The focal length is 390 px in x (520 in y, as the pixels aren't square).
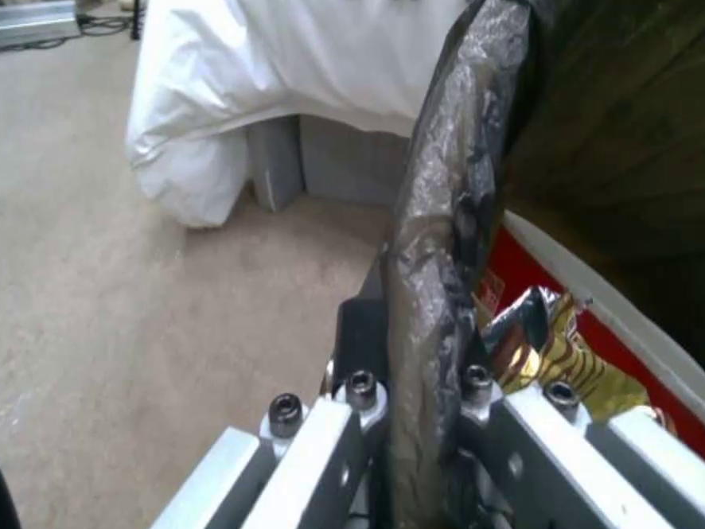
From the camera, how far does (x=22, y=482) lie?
55.3 centimetres

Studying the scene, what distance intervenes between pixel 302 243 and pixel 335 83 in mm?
274

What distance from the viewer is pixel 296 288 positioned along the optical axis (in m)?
0.74

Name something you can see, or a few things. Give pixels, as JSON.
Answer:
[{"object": "dark bag liner", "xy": [446, 247]}]

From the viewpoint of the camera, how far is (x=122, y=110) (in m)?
1.11

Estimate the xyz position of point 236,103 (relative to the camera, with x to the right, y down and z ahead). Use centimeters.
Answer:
(-20.1, -21.0, 68.2)

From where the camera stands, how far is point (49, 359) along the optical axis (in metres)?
0.66

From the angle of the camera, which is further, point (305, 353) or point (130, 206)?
point (130, 206)

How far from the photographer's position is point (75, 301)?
2.393 feet

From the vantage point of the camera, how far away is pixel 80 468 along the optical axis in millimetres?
562

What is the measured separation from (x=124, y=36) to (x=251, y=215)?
2.995ft

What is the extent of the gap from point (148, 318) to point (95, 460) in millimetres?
199

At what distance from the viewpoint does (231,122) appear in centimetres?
70.8

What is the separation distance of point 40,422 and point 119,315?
0.549 feet

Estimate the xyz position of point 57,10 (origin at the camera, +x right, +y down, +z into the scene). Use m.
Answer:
(-0.964, -0.623, 1.295)

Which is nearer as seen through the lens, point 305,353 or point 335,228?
point 305,353

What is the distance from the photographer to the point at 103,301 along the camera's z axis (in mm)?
729
